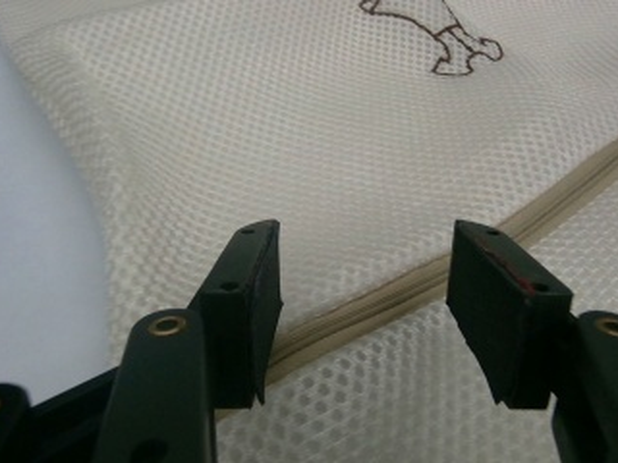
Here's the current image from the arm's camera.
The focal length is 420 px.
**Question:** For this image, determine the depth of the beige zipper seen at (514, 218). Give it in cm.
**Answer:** approx. 13.6 centimetres

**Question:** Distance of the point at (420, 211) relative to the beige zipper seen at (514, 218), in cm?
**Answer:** approx. 3.1 centimetres

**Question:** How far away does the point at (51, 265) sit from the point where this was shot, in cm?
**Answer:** approx. 14.5 centimetres

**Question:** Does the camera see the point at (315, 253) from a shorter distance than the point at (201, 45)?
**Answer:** yes

